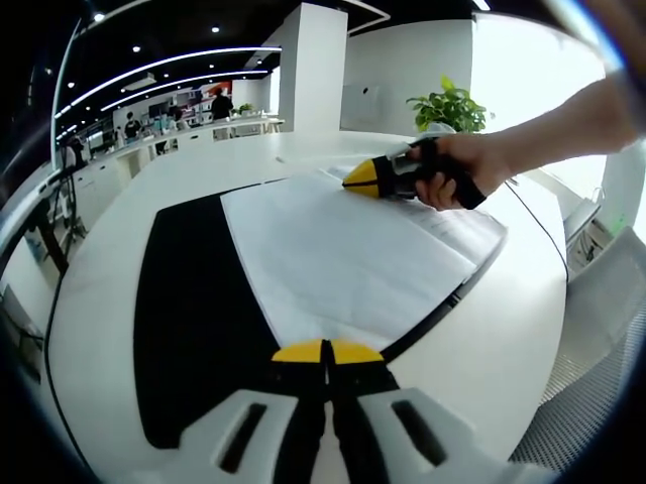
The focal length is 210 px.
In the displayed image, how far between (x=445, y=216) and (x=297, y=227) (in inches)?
7.66

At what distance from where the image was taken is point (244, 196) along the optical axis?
292 mm

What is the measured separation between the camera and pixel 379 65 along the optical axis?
2.346 m

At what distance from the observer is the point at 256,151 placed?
0.563 meters

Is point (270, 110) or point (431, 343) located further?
point (270, 110)

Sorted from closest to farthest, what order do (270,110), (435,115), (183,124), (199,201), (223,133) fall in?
(199,201), (435,115), (183,124), (223,133), (270,110)

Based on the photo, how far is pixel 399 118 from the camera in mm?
2505

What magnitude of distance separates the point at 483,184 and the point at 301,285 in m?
0.228

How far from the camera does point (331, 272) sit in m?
0.173

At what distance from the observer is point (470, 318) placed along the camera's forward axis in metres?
0.137

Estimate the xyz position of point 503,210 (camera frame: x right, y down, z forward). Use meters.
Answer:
(0.386, -0.070, 0.340)

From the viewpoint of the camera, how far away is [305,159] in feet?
1.571

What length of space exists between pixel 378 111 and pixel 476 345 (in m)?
3.405

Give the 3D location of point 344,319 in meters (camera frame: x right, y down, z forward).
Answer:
(0.013, 0.052, 0.137)

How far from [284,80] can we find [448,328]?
10.833 feet

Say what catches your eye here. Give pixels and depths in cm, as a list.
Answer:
- blank page (332, 252): 19.3 cm

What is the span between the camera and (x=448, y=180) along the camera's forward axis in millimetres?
216

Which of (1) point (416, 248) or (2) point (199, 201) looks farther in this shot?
(2) point (199, 201)
